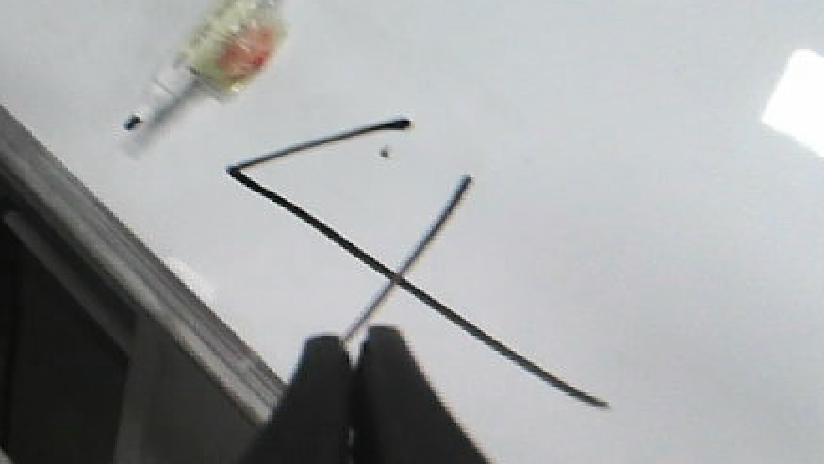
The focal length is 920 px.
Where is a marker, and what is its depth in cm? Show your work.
Location: (238, 33)
Edge pixels: (210, 11), (269, 58)
Span in pixels = sqrt((269 - 210)**2 + (58 - 11)**2) = 75 px
True span ~ 3.4 cm
Depth = focal length * true span / span in pixels = 920 * 3.4 / 75 = 41.7 cm
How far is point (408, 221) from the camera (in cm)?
37.6
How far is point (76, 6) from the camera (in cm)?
47.0
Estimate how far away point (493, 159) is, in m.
0.374
